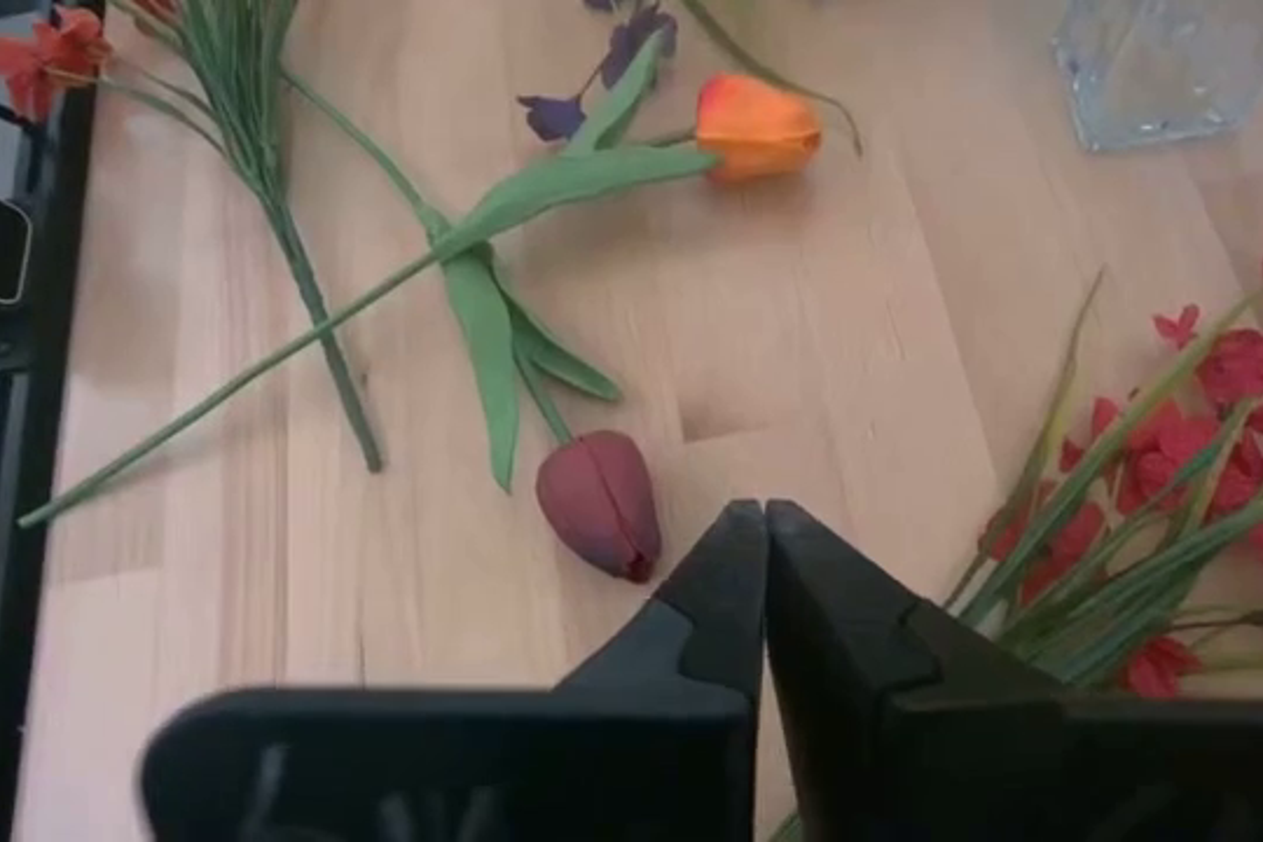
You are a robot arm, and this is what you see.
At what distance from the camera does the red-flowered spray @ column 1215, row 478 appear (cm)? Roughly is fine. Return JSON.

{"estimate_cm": 21}

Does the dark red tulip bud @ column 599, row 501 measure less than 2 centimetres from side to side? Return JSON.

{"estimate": false}

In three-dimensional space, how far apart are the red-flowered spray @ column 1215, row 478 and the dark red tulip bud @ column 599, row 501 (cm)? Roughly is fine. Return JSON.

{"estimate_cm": 17}

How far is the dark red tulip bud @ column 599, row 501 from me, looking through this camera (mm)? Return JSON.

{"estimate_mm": 208}

